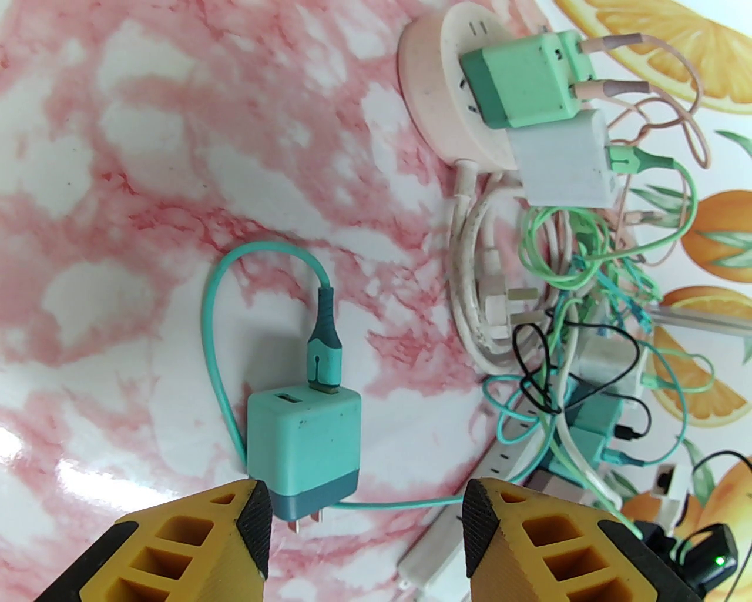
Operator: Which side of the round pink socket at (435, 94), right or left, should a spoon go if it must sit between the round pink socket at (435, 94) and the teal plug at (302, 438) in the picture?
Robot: left
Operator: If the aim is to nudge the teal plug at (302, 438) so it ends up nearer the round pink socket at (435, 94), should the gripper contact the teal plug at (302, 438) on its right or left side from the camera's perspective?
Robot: left
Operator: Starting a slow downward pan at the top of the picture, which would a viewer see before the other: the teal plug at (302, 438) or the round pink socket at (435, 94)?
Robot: the round pink socket
